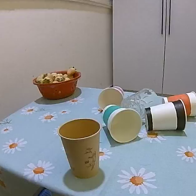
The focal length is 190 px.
What's the 3D distance pixel (146,77) to the brown paper cup at pixel (82,152)? Give it in cm. ~162.0 cm
What's the 3D distance pixel (80,117) to pixel (36,176)? Give it in cm. ~24.5 cm
What's the 3D distance pixel (2,150) to pixel (142,58)? Give it in cm. ~157.5 cm
What's the 3D distance pixel (12,3) to pixel (51,88)? Give it in cm. ~54.8 cm
Tell me if the brown paper cup at pixel (82,152) is nearer to the camera than 20 cm. Return a boolean. False
Tell me the distance from the camera to pixel (12,3). Give it in cm. ~81.2 cm
